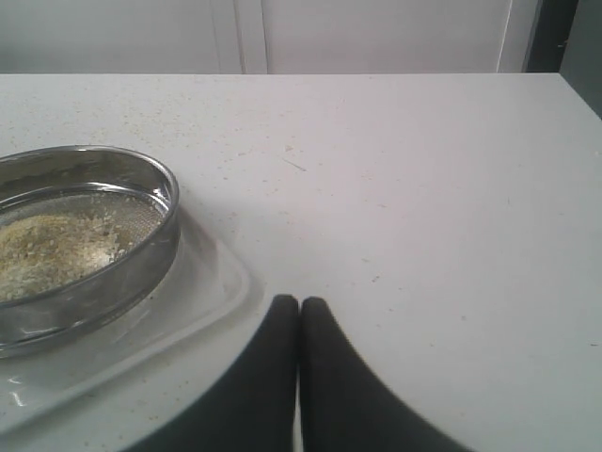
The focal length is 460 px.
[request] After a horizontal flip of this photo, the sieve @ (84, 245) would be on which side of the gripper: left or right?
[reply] right
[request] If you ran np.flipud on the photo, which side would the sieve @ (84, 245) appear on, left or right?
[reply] left
